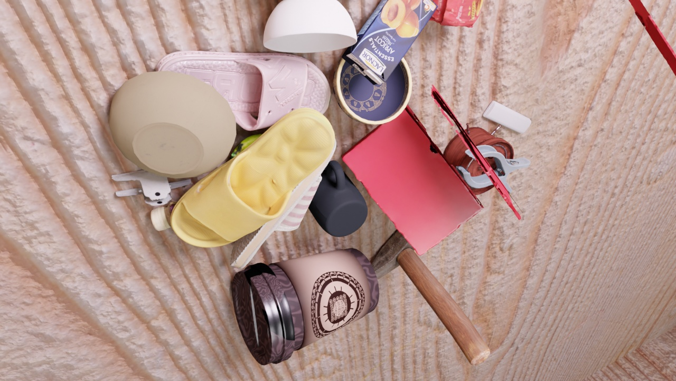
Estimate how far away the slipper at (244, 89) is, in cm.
62.7
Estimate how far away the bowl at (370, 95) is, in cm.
69.4
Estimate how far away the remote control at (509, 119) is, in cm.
92.7
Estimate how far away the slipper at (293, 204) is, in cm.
75.1
